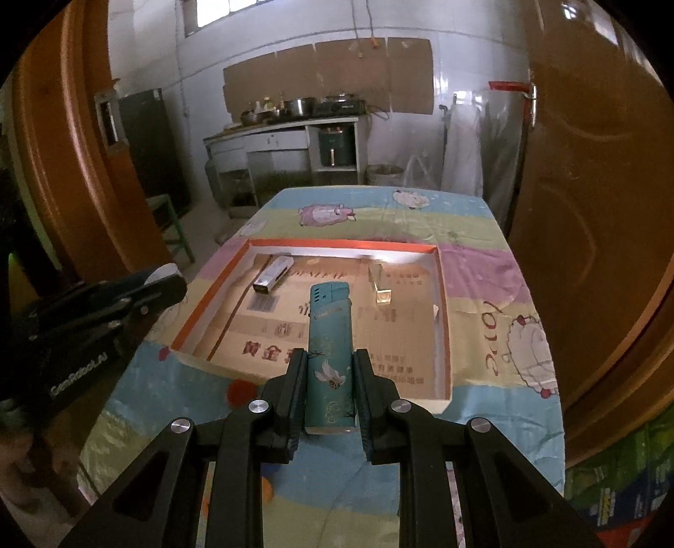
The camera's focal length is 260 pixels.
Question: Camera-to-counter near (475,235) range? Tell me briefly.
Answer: It's about 42.6 cm away.

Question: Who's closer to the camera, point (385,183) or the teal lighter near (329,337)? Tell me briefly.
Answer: The teal lighter near (329,337) sits closer.

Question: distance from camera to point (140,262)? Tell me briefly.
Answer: I'd estimate 30.4 cm.

